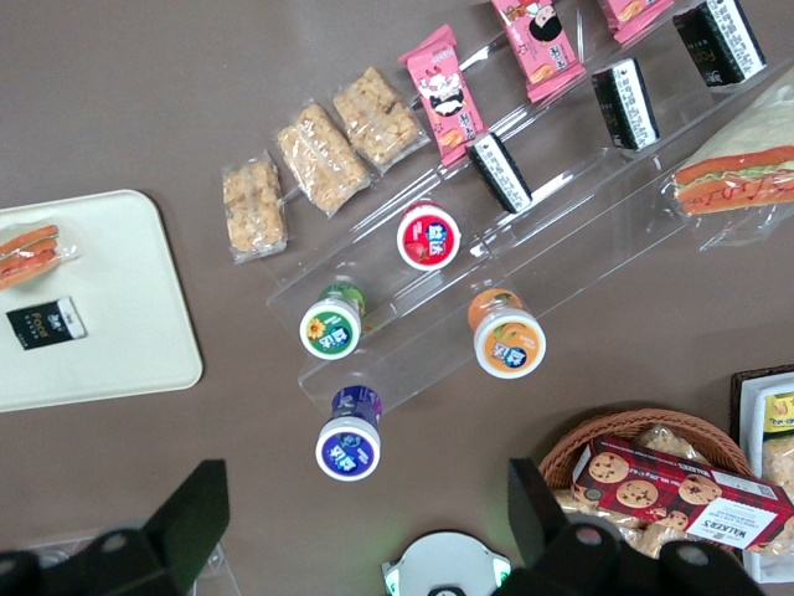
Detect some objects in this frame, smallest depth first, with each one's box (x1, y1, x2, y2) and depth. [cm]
- packaged sandwich: [674, 70, 794, 215]; 34.7 cm
- black snack package: [672, 0, 765, 87]; 39.2 cm
- black snack package: [592, 58, 660, 150]; 40.1 cm
- black snack package: [466, 132, 532, 214]; 41.9 cm
- pink snack package: [491, 0, 586, 103]; 46.0 cm
- pink snack package: [399, 25, 488, 168]; 48.3 cm
- packaged sandwich: [0, 221, 77, 291]; 56.2 cm
- clear acrylic display stand: [265, 0, 792, 412]; 56.9 cm
- red cookie box: [573, 436, 794, 550]; 57.3 cm
- white tray: [739, 372, 794, 584]; 58.5 cm
- black snack package: [6, 297, 87, 350]; 59.9 cm
- white tray: [0, 190, 202, 412]; 61.1 cm
- brown wicker basket: [540, 409, 752, 489]; 62.3 cm

